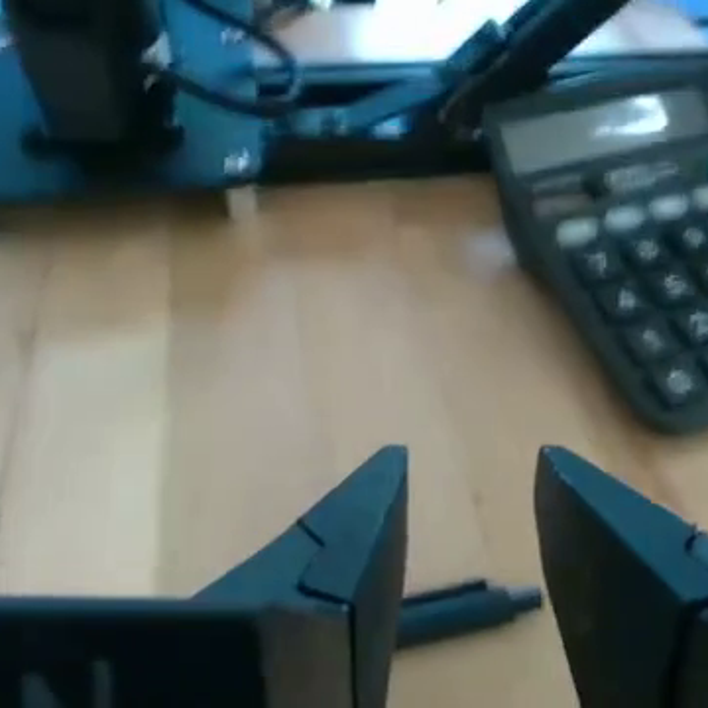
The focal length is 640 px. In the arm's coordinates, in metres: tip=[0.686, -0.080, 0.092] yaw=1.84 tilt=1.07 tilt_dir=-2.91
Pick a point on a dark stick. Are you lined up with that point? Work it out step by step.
Dark stick: pixel (457, 602)
Where the gripper would land, going straight down: (424, 625)
Gap right in the picture ≈ 0.009 m
Gap up in the picture ≈ 0.006 m
Picture right, in the arm's axes = (cos(yaw), sin(yaw)) = (cos(1.84), sin(1.84)) = (-0.266, 0.964)
Picture up, in the arm's axes = (-sin(yaw), cos(yaw)) = (-0.964, -0.266)
Move = gap right × picture right + gap up × picture up = 0.009 × (-0.266, 0.964) + 0.006 × (-0.964, -0.266) = (-0.008, 0.007) m
Target = tip + move = (0.686, -0.080) + (-0.008, 0.007) = (0.678, -0.073) m
Length of the move = √((-0.008)² + 0.007²) = 0.011 m
Lined up (within 0.02 m)? 0.011 < 0.02, so yes
